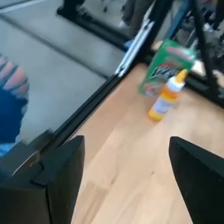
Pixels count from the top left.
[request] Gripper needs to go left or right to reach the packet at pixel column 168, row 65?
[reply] Right
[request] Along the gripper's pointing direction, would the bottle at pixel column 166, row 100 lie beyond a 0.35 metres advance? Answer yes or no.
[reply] No
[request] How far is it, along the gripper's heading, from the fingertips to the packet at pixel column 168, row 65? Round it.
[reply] 0.32 metres
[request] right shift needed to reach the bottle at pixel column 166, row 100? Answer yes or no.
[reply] Yes
